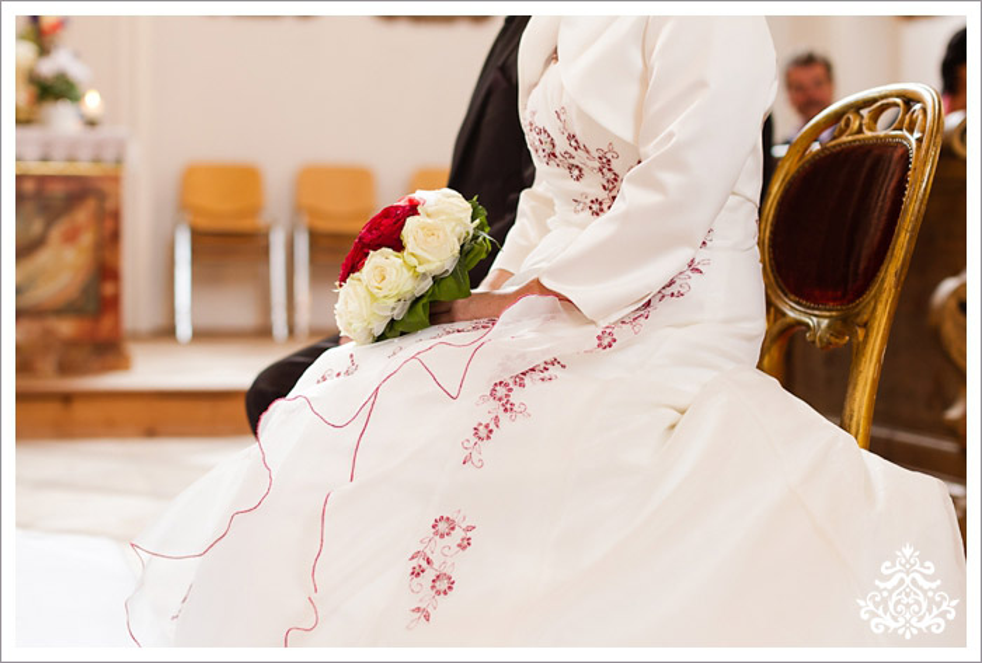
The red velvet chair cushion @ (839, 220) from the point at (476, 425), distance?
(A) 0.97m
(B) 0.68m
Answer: B
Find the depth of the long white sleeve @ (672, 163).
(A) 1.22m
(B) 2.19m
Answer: B
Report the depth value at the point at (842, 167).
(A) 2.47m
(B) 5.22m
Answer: A
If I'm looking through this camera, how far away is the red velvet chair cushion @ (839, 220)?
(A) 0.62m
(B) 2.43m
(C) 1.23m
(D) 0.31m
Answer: B
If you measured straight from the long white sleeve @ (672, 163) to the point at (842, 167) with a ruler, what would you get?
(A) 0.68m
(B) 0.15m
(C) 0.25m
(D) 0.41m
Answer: D
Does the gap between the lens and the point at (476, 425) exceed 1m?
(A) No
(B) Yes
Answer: B
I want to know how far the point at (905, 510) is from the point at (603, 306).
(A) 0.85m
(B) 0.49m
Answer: B
